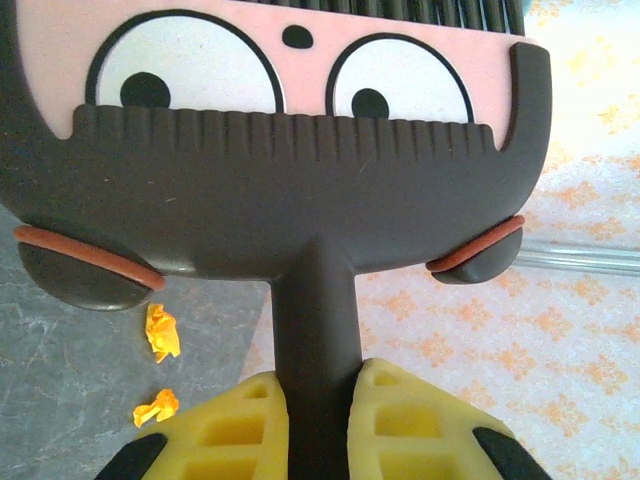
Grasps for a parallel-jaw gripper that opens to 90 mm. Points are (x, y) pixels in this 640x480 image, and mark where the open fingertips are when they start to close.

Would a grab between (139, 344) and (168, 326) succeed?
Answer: Yes

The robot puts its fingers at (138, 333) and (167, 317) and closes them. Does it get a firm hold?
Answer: Yes

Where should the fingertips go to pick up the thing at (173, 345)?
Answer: [[144, 373], [171, 286]]

